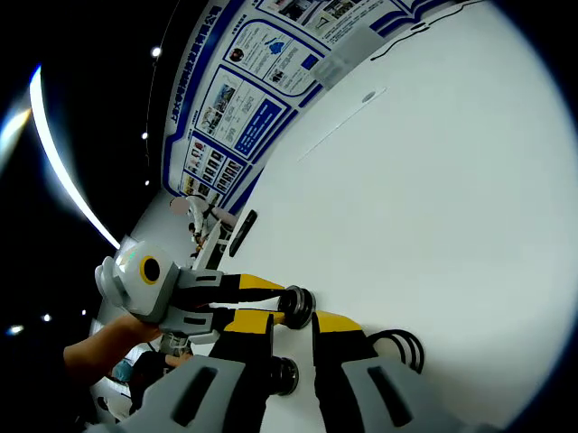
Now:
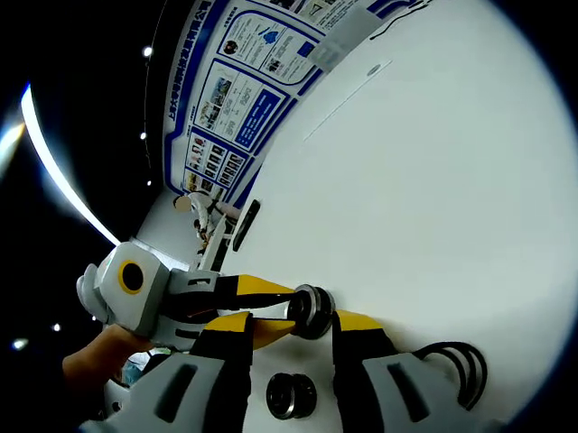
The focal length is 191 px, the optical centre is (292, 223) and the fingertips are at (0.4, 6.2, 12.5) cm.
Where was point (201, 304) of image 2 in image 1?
[208, 297]
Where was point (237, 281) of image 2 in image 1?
[239, 279]
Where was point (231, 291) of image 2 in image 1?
[234, 286]
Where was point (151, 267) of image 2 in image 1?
[165, 263]
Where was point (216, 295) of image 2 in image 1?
[221, 289]
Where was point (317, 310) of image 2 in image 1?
[301, 306]
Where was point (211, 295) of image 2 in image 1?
[217, 289]
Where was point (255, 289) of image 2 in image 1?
[254, 285]
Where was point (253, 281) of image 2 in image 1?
[253, 279]
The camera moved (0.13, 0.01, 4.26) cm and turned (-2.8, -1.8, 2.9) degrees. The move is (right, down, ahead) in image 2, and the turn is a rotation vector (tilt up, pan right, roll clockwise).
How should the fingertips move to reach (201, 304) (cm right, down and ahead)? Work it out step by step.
Same point in image 1: (208, 297)
Lens distortion: too large to triangulate
Estimated depth ≈ 15.7 cm
Right of the camera ≈ -8.7 cm
Down from the camera ≈ 7.8 cm
From the fingertips = (right, down, depth) − fingertips = (-8.7, 7.8, 15.7) − (0.4, 6.2, 12.5) = (-9.1, 1.6, 3.2) cm
Between the fingers? no
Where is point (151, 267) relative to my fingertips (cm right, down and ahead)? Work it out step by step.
Same point in image 1: (165, 263)
Lens distortion: too large to triangulate
Estimated depth ≈ 13.6 cm
Right of the camera ≈ -12.9 cm
Down from the camera ≈ 4.0 cm
From the fingertips = (right, down, depth) − fingertips = (-12.9, 4.0, 13.6) − (0.4, 6.2, 12.5) = (-13.3, -2.2, 1.1) cm
Between the fingers? no
